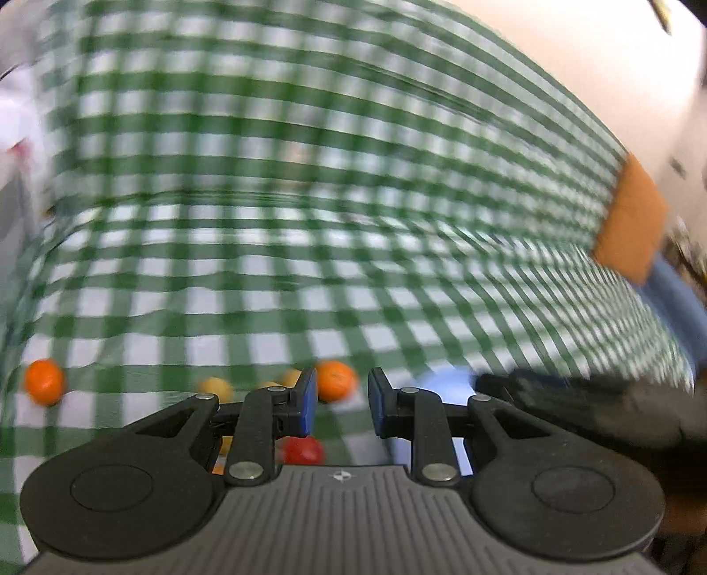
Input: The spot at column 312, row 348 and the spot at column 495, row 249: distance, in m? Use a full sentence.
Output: Measured point to point, the spot at column 312, row 348 and the spot at column 495, row 249 are 0.449 metres apart.
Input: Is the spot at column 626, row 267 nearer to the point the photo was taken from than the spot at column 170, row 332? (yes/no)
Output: No.
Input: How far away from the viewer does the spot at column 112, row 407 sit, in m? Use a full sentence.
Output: In this image, the depth of the spot at column 112, row 407 is roughly 0.203 metres.
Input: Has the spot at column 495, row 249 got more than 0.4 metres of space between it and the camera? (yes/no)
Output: Yes.
